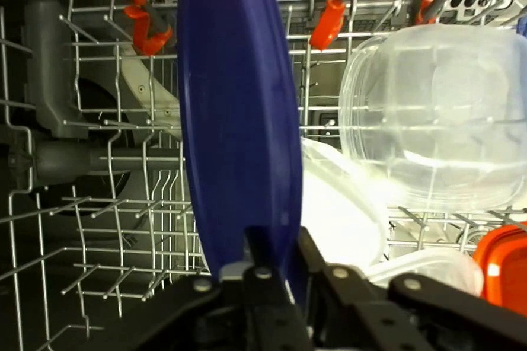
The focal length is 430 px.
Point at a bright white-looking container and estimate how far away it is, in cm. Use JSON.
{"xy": [444, 120], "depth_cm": 37.1}
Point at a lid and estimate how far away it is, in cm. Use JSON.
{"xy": [241, 150], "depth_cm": 16.7}
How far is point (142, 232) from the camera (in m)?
0.505
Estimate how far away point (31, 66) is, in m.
0.455
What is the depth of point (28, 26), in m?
0.450
